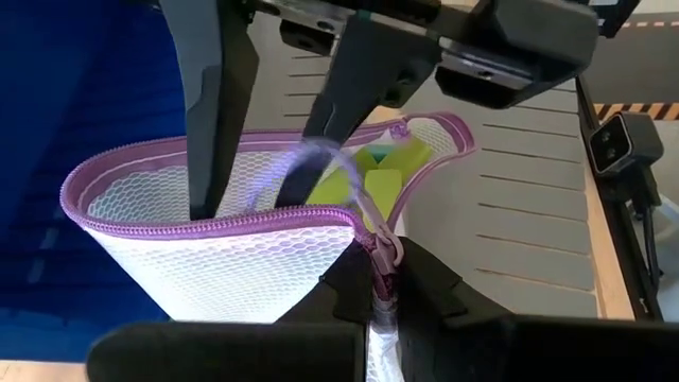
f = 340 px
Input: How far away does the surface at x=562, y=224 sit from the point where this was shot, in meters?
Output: 0.315 meters
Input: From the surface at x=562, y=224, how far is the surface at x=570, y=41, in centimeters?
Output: 26.5 centimeters
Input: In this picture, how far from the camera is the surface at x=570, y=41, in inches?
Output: 3.9 inches
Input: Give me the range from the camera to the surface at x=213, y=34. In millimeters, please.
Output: 106 millimeters
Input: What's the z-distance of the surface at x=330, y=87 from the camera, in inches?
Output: 4.5 inches
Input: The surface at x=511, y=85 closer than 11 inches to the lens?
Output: yes
